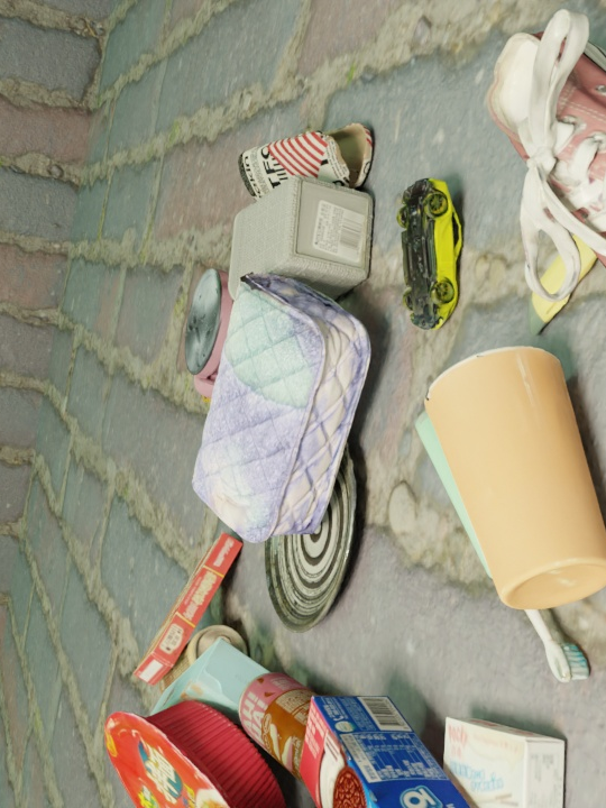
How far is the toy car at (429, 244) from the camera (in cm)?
72.1
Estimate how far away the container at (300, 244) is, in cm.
89.0
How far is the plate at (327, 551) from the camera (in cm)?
85.5
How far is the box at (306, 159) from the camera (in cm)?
94.4
